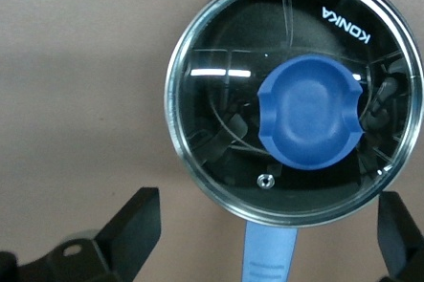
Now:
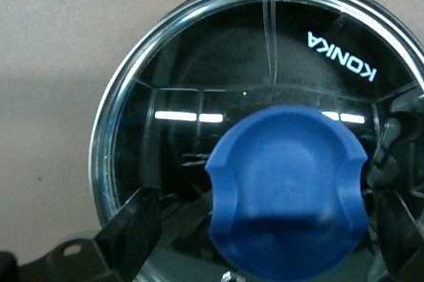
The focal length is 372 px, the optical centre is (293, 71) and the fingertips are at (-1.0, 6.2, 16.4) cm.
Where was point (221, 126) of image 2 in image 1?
[249, 79]
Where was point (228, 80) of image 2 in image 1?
[252, 44]
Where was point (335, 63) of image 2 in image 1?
[341, 30]
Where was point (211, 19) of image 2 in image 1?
out of view
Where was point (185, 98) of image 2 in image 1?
[218, 57]
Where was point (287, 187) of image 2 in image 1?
[308, 109]
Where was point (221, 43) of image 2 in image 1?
[247, 14]
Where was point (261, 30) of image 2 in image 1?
[280, 4]
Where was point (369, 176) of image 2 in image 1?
[364, 120]
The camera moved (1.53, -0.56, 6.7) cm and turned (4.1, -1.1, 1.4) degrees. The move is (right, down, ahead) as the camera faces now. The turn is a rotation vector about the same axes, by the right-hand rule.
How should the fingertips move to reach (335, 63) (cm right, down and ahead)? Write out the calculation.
Same point in image 1: (341, 30)
Lens distortion: small
With the camera's turn undone = (341, 30) rotated by (-4.1, 1.1, -1.4) degrees = (347, 55)
Shift in x = 347 − 335 = 12 px
Pixels from centre = 347 − 293 = 54 px
Depth = (focal length × move right − pixels from centre × move ahead) ÷ shift = (372 × 1.53 − 54 × 6.7) ÷ 12 = (569.16 − 361.8) ÷ 12 = 207.36 ÷ 12 = 17.3 cm
Right of the camera = (x − centre x) × depth ÷ focal length = (335 − 293) × 17.3 ÷ 372 = 2.0 cm
Down from the camera = (y − centre y) × depth ÷ focal length = (63 − 71) × 17.3 ÷ 372 = -0.4 cm
From the fingertips = (right, down, depth) − fingertips = (2.0, -0.4, 17.3) − (-1.0, 6.2, 16.4) = (3.0, -6.6, 0.9) cm
If I closed now, would that point be between the fingertips? no
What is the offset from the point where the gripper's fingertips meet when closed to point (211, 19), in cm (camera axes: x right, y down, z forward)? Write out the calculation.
Same point in image 1: out of view, so can't triangulate
Depth by eye ≈ 17.4 cm
Right of the camera = (x − centre x) × depth ÷ focal length = (211 − 293) × 17.4 ÷ 372 = -3.8 cm
Down from the camera = (y − centre y) × depth ÷ focal length = (19 − 71) × 17.4 ÷ 372 = -2.4 cm
From the fingertips = (right, down, depth) − fingertips = (-3.8, -2.4, 17.4) − (-1.0, 6.2, 16.4) = (-2.8, -8.6, 1.0) cm
If I closed now, would that point be between the fingertips? no
